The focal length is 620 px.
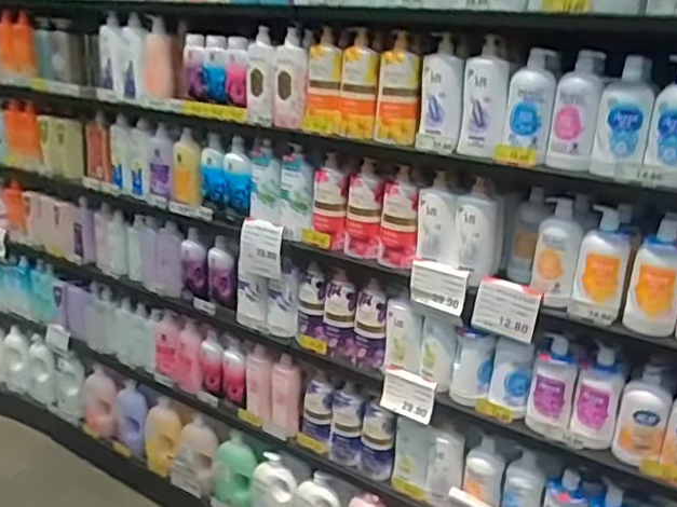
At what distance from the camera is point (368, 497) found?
204.1cm

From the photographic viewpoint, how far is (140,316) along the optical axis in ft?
9.02

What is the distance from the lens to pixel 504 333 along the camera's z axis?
1535mm

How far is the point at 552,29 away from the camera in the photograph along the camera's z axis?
1.29 metres

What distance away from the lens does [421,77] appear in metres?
1.53

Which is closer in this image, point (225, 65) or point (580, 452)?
point (580, 452)

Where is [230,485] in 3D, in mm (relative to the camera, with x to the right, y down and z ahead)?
(-415, 900, 2451)

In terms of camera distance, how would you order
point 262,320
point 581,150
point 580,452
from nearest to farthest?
point 581,150, point 580,452, point 262,320

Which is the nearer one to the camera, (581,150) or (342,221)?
(581,150)

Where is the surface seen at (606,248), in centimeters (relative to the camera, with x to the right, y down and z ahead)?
(59.0, -1.1, 134.0)

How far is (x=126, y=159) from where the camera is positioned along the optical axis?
236.2 cm

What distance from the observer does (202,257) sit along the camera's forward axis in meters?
2.28

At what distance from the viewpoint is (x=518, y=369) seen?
5.163 feet

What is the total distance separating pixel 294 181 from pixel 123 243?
3.471ft

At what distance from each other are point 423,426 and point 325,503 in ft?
2.05

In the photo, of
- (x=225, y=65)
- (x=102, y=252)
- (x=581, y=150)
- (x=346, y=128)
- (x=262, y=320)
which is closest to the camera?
(x=581, y=150)

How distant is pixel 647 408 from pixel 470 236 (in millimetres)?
575

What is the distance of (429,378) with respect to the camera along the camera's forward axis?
173.0 cm

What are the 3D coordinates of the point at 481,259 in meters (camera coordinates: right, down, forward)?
(0.370, 0.015, 1.597)

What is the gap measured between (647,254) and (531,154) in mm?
322

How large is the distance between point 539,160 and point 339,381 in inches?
41.17

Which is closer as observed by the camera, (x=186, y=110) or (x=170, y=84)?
(x=186, y=110)

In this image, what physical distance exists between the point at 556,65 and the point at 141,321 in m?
2.05
